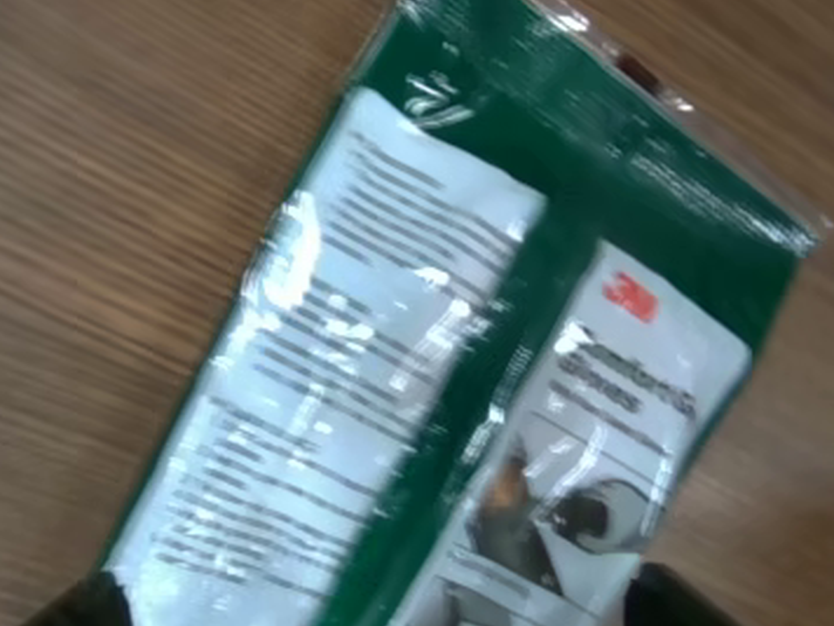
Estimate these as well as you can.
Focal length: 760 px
**The packet located at (488, 341), left of the hand or right of it?**
right

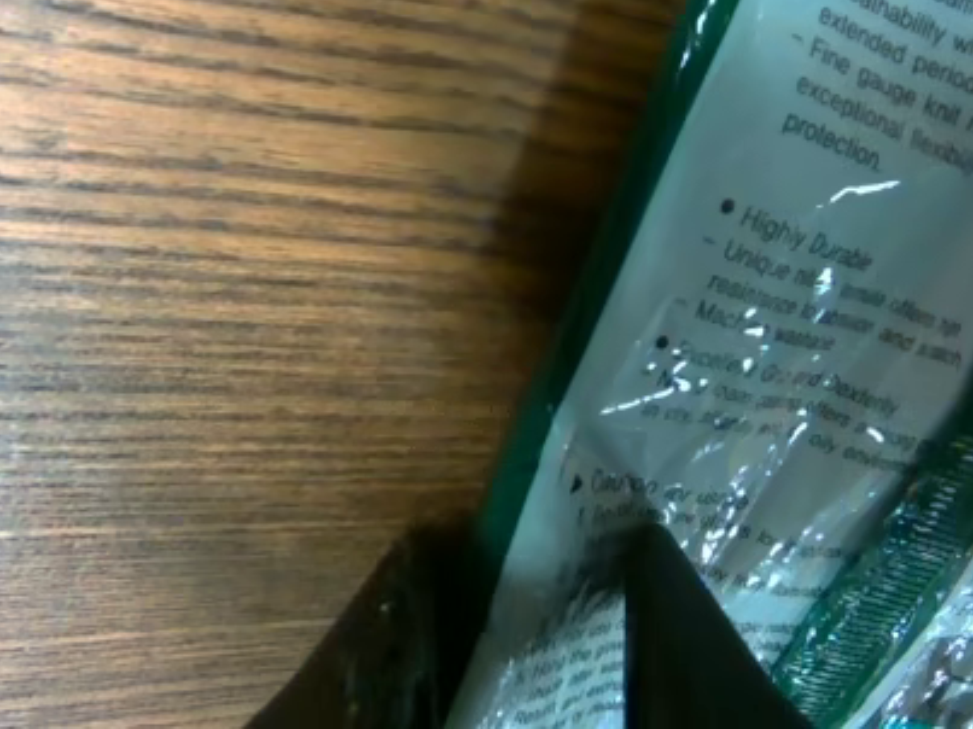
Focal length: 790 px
**The packet located at (947, 6), left of the hand or right of it?**
right

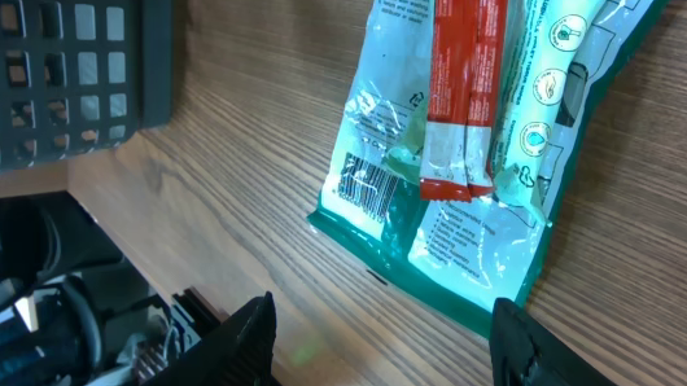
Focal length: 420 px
**The packet located at (456, 250), left of the hand or right of it?**
right

